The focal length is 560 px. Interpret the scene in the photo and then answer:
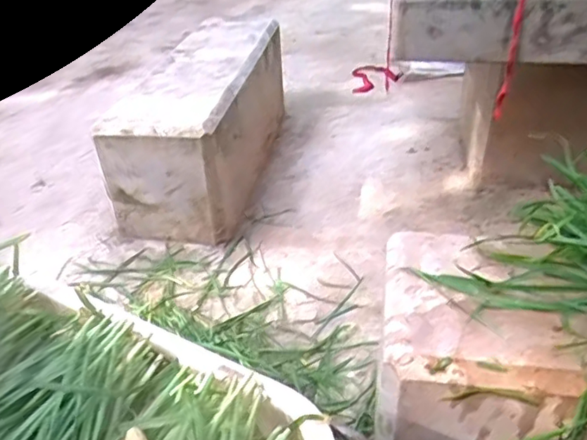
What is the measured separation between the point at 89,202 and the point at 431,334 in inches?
41.66

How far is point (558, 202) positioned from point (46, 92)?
184.9 centimetres

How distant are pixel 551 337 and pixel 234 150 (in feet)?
2.698

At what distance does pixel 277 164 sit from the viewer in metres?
1.556

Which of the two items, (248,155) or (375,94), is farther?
(375,94)

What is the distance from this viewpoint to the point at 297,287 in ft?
3.801

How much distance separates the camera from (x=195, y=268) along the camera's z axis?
1.209m

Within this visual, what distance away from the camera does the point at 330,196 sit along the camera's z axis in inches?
56.75

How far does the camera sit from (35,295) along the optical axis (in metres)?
0.586

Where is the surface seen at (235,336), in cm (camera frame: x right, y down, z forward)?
(-10.7, 21.5, 102.9)

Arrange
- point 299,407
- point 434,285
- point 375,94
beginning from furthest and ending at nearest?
1. point 375,94
2. point 434,285
3. point 299,407

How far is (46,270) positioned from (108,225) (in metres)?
0.173

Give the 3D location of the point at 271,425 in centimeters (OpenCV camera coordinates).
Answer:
(-1.9, 17.5, 47.4)

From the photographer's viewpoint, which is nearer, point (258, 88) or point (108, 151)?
point (108, 151)

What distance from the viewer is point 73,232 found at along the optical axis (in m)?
1.329

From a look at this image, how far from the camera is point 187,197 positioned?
3.877ft

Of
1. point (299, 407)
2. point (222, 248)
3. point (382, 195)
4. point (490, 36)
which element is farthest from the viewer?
point (382, 195)

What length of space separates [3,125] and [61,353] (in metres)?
1.600

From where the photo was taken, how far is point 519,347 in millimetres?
609

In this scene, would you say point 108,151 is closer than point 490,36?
No

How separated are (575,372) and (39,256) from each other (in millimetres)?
1120

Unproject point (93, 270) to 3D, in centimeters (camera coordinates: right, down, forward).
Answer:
(-43.9, 11.1, 122.4)

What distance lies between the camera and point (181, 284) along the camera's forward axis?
117.5 cm
